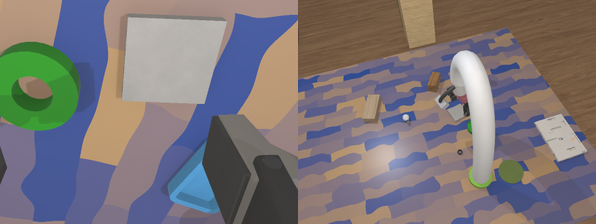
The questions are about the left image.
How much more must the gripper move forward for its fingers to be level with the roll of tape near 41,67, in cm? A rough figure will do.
The remaining forward travel before the fingers are even with the roll of tape near 41,67 is 10 cm.
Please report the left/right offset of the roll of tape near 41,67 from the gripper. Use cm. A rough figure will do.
Relative to the jaws, the side-to-side position of the roll of tape near 41,67 is 5 cm to the left.
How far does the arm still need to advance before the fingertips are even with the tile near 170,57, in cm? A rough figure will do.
Measured along the approach axis, the fingertips are short of the tile near 170,57 by 11 cm.
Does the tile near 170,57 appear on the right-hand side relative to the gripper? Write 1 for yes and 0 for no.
1
